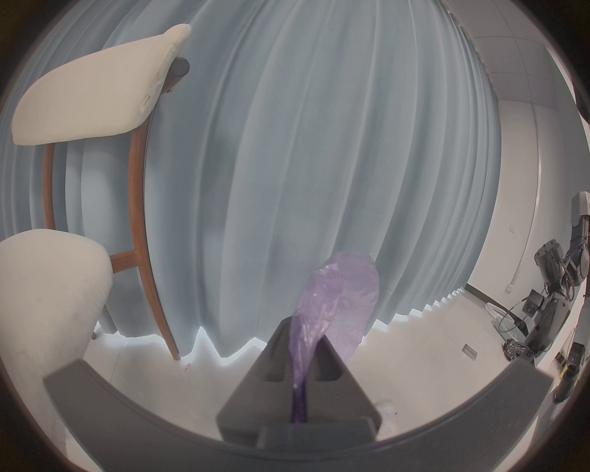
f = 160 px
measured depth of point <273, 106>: 25 cm.
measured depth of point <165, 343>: 32 cm.
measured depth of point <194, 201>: 34 cm.
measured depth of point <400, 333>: 69 cm.
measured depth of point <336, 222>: 33 cm.
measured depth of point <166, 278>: 28 cm.
